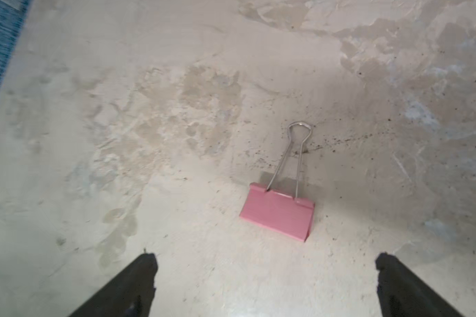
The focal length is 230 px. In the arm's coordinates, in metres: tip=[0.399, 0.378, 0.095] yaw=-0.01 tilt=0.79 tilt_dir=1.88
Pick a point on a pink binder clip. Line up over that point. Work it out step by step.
Pink binder clip: pixel (278, 215)
Where the gripper would land: (301, 242)
Error right in the picture ≈ -0.015 m
Error up in the picture ≈ 0.018 m
Picture right, in the arm's axes = (cos(yaw), sin(yaw)) = (cos(-0.01), sin(-0.01)) = (1.000, -0.010)
Picture up, in the arm's axes = (-sin(yaw), cos(yaw)) = (0.010, 1.000)
Move = error right * picture right + error up * picture up = -0.015 * (1.000, -0.010) + 0.018 * (0.010, 1.000) = (-0.015, 0.018) m
Target = tip + move = (0.399, 0.378) + (-0.015, 0.018) = (0.384, 0.396) m
Distance to move = sqrt((-0.015)^2 + 0.018^2) = 0.023 m
Lined up before the move (within 0.02 m)? 0.023 >= 0.02, so no
